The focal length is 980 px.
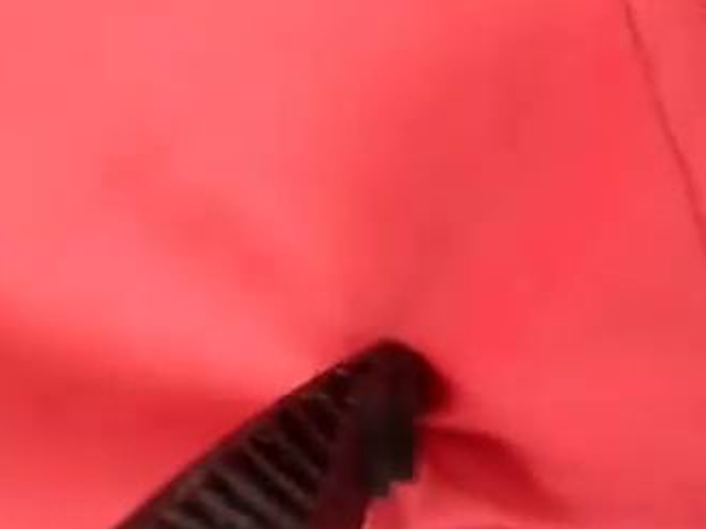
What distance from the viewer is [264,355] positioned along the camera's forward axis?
5.07 inches

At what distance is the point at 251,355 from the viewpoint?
129 millimetres

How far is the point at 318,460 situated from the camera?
0.352ft

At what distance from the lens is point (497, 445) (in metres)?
0.12

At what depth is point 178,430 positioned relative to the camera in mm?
135
